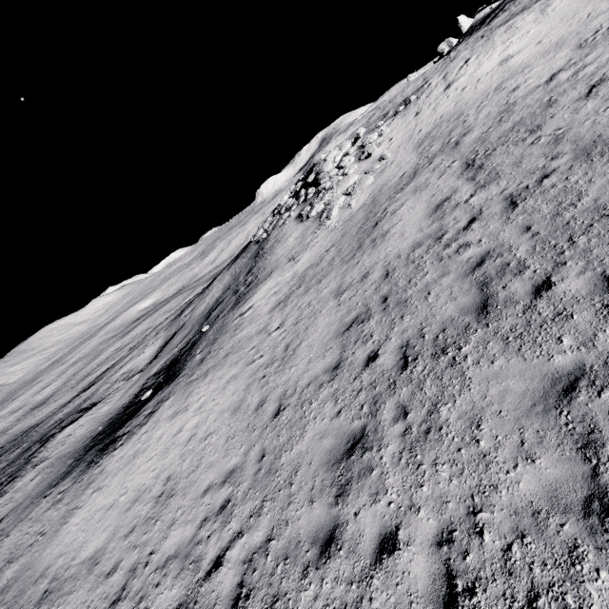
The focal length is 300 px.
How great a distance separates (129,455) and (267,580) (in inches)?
373

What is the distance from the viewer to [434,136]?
52.0ft

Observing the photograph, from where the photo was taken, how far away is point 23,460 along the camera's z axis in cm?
2370

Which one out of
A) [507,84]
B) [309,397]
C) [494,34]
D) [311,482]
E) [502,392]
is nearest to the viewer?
[502,392]

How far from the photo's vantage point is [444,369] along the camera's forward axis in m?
6.60

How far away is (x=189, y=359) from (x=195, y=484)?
9.19 metres

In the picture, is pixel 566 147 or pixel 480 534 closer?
pixel 480 534

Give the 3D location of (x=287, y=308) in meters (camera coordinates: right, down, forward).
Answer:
(-0.77, 0.20, 14.02)

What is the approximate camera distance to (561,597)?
3.54 metres

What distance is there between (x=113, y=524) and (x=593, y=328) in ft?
45.6

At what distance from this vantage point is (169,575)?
23.8ft

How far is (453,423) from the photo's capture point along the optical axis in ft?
18.6

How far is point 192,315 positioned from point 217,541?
2411cm

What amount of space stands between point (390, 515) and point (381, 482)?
0.56 metres

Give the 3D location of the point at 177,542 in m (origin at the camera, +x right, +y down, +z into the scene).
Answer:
(-3.27, 6.13, 7.83)

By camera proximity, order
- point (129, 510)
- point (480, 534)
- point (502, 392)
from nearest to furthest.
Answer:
point (480, 534), point (502, 392), point (129, 510)

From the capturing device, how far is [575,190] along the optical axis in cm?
780

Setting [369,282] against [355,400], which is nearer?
[355,400]

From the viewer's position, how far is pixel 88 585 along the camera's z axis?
8.58 m

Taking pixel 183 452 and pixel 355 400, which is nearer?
pixel 355 400

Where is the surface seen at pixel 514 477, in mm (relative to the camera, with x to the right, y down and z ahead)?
(3147, 2590, 4566)

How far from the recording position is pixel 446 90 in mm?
18188

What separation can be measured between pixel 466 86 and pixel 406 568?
71.0 ft
